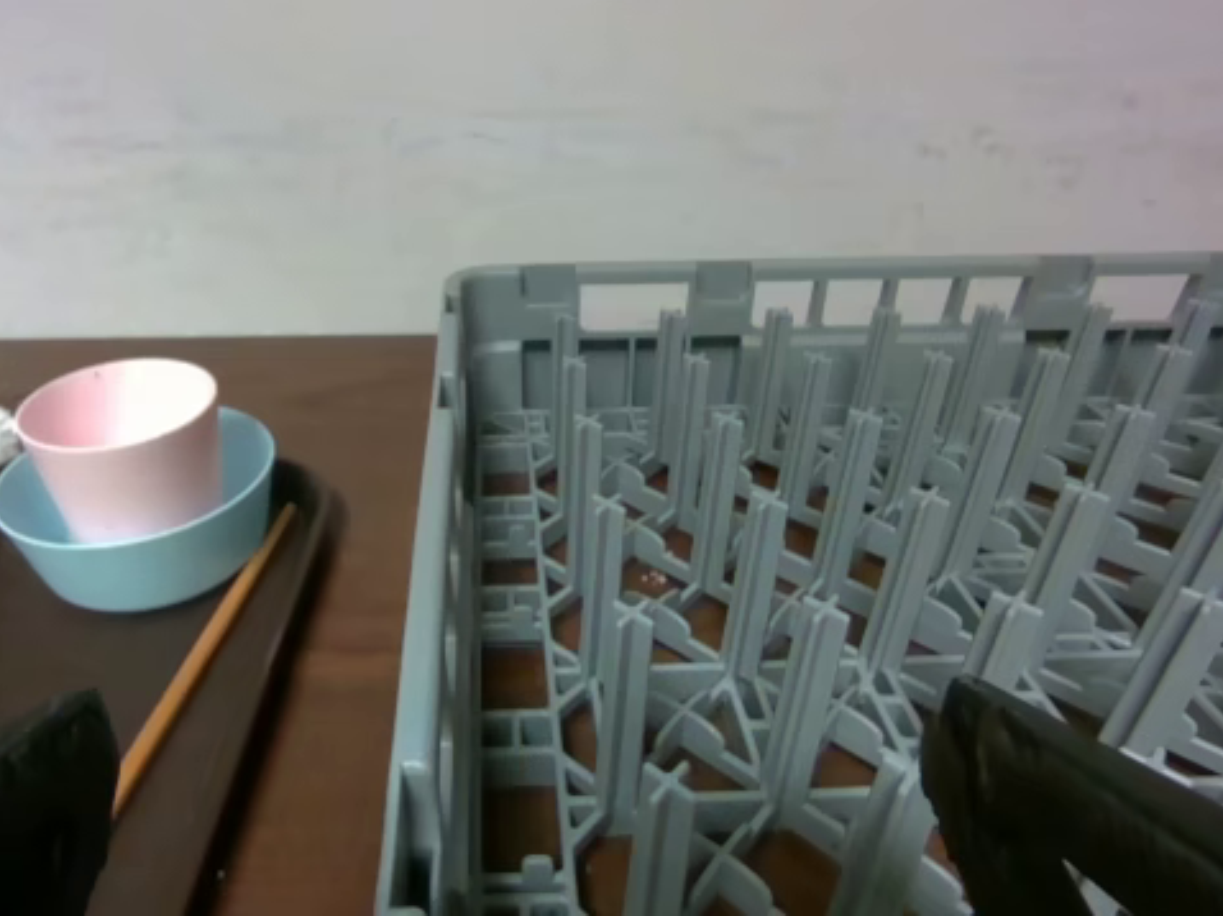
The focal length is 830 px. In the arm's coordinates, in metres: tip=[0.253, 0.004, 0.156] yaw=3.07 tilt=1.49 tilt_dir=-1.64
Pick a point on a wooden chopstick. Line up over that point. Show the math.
Wooden chopstick: pixel (203, 648)
Spot straight below the gripper: below the image
Offset right in the image ≈ -0.126 m
Offset up in the image ≈ 0.179 m
Image right, in the arm's axes = (cos(yaw), sin(yaw)) = (cos(3.07), sin(3.07)) = (-0.997, 0.072)
Image up, in the arm's axes = (-sin(yaw), cos(yaw)) = (-0.072, -0.997)
Move = offset right · image right + offset up · image up = -0.126 · (-0.997, 0.072) + 0.179 · (-0.072, -0.997) = (0.113, -0.188) m
Target = tip + move = (0.253, 0.004) + (0.113, -0.188) = (0.366, -0.184) m
Distance to move = √(0.113² + (-0.188)²) = 0.219 m
Lined up to begin with (within 0.02 m)? 0.219 ≥ 0.02, so no
